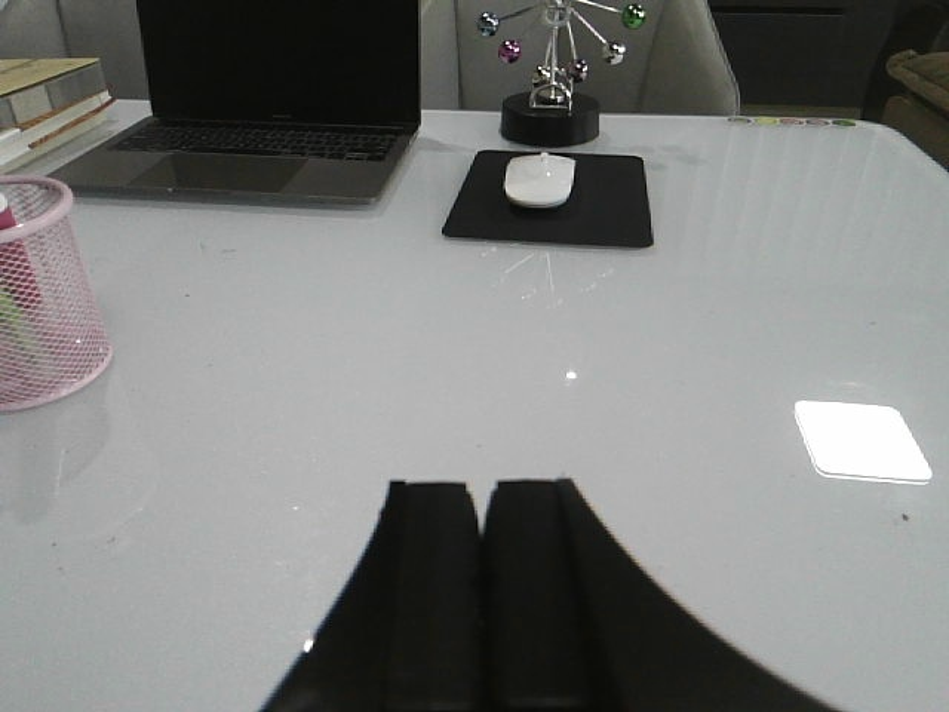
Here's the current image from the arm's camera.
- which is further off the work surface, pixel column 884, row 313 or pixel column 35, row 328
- Pixel column 35, row 328
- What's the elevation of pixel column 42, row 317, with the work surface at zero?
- 1.9 inches
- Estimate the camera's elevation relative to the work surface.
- 9.6 inches
